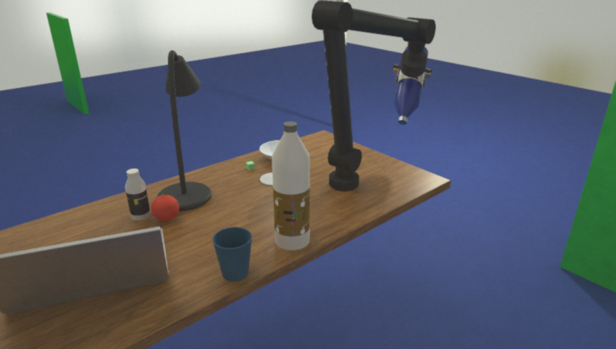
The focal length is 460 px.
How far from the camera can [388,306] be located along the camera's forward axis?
1869mm

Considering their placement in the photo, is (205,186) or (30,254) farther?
(205,186)

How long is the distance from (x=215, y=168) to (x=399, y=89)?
0.69 meters

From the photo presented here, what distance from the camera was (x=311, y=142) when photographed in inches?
68.66

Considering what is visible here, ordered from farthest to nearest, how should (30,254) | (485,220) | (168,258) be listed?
1. (485,220)
2. (168,258)
3. (30,254)

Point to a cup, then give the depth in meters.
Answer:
(233, 257), 0.974 meters

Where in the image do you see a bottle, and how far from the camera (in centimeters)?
(136, 195), 121.1 centimeters

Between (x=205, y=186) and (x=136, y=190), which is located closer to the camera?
(x=136, y=190)

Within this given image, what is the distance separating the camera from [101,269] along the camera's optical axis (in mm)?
900

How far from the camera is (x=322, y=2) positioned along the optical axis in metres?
1.13

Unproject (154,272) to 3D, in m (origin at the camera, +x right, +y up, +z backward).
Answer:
(-0.326, -0.207, -0.970)

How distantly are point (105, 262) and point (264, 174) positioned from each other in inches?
26.92

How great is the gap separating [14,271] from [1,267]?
25 millimetres

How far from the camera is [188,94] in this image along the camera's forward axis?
1.29 meters

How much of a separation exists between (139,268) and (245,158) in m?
0.72

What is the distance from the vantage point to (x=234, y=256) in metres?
0.97

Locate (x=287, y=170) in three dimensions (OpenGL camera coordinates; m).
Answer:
(-0.046, 0.009, -1.025)

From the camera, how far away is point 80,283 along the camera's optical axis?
916mm

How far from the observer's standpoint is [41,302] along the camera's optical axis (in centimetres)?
92.5

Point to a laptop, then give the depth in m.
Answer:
(81,270), 0.882 m
